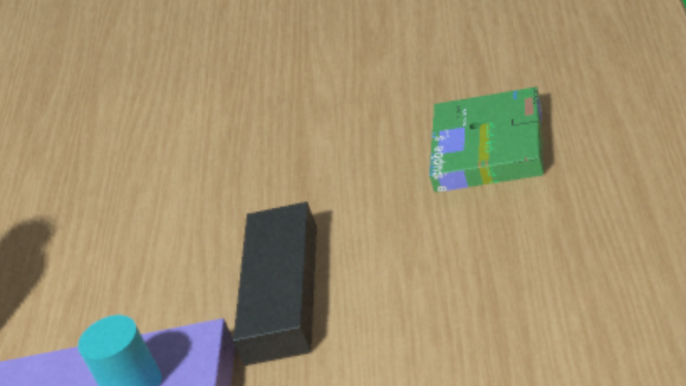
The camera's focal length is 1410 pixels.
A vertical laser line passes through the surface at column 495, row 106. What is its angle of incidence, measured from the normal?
0°
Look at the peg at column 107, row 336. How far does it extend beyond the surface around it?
3.2 centimetres
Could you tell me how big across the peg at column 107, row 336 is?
2.7 centimetres
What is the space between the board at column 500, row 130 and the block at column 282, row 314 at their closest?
6.3 centimetres
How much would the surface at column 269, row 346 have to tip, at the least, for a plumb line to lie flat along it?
0°
